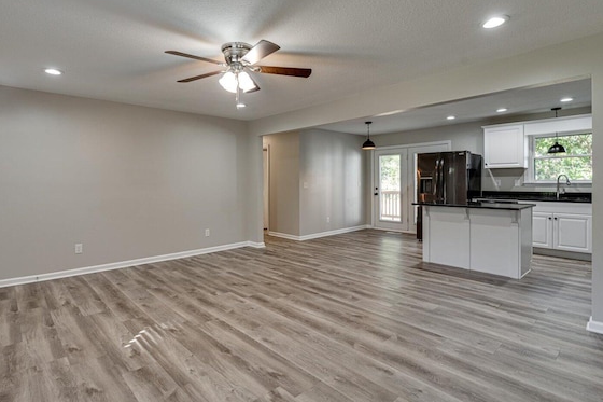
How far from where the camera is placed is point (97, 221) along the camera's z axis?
15.1 ft

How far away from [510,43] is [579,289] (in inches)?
114

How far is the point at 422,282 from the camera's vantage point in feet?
13.6

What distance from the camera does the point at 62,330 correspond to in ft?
9.10

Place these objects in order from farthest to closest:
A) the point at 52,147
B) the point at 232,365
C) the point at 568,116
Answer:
the point at 568,116
the point at 52,147
the point at 232,365

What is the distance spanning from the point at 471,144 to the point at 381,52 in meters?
4.72

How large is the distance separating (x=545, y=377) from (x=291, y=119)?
4433mm

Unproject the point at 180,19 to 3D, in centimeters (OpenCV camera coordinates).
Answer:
(-89, -133, 234)

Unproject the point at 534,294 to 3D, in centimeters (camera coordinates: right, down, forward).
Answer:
(253, 101, 375)

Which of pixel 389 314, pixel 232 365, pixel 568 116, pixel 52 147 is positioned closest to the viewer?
pixel 232 365

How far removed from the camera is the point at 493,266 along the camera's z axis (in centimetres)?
442

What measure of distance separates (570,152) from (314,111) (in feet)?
14.7

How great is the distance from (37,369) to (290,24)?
303 centimetres

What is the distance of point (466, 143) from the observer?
6958 mm

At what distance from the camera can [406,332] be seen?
282cm

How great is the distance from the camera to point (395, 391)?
6.70ft

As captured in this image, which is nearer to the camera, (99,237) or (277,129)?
(99,237)

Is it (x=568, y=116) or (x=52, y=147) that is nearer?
(x=52, y=147)

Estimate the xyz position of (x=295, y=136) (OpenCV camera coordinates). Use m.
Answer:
(-0.14, -1.38, 6.96)

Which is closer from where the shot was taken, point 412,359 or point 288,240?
point 412,359

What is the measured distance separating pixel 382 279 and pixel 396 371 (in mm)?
2083

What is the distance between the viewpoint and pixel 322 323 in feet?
9.75

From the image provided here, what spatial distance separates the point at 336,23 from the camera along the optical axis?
2464 millimetres
